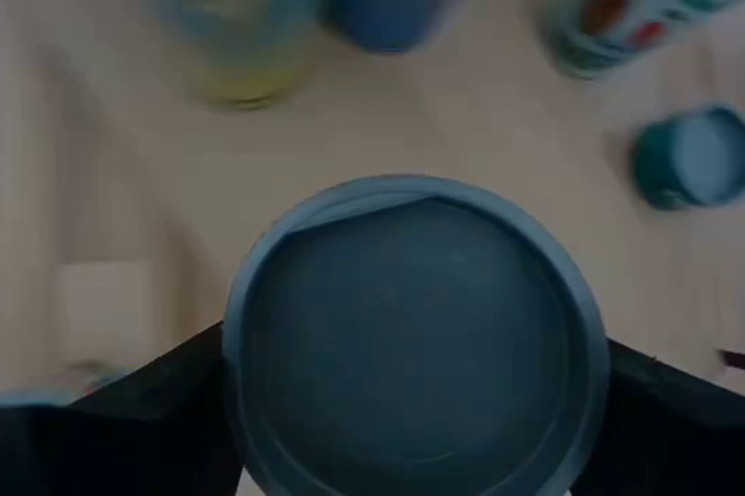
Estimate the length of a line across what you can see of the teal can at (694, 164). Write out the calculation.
Actual span: about 5.7 cm
Edges: (683, 113), (704, 205)
Apparent span = sqrt((704 - 683)^2 + (205 - 113)^2) = 94 px
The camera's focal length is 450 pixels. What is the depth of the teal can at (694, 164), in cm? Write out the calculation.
Depth = focal length * actual span / apparent span = 450 * 5.7 / 94 = 27.3 cm
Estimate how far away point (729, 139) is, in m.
0.272
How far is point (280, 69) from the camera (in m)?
0.163
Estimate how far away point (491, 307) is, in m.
0.082
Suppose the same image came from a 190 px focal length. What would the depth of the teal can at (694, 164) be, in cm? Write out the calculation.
Depth = focal length * actual span / apparent span = 190 * 5.7 / 94 = 11.5 cm
